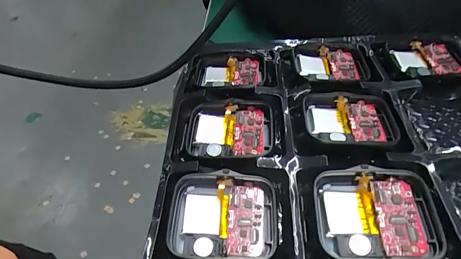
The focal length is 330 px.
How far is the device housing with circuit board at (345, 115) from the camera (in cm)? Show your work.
Opposite edges: (304, 122), (398, 127)
True span ≈ 4.5 cm
Span in the image = √((398 − 304)² + (127 − 122)²) = 94 px
Distance = focal length × true span ÷ span in the image = 330 × 4.5 ÷ 94 = 15.8 cm
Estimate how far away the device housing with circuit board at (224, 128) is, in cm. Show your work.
Opposite edges: (188, 129), (273, 129)
True span ≈ 4.2 cm
Span in the image = 273 − 188 = 85 px
Distance = focal length × true span ÷ span in the image = 330 × 4.2 ÷ 85 = 16.3 cm
